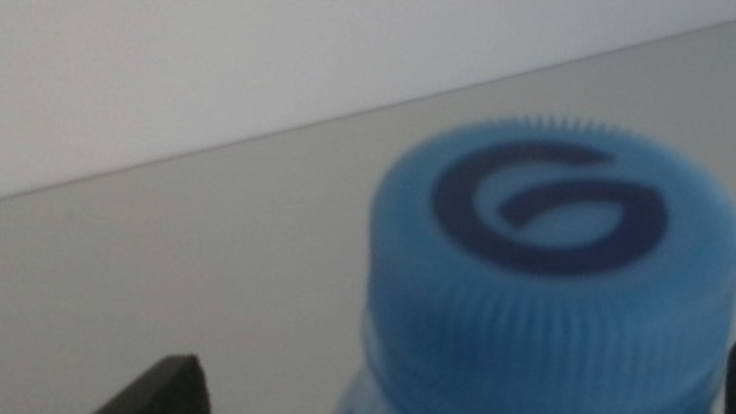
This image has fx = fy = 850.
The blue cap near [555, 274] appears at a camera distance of 31.2 cm.
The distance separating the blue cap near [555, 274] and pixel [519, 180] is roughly 6.0 cm.
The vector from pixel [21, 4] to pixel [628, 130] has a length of 26.0 cm.
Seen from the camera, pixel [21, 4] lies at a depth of 31.6 cm.
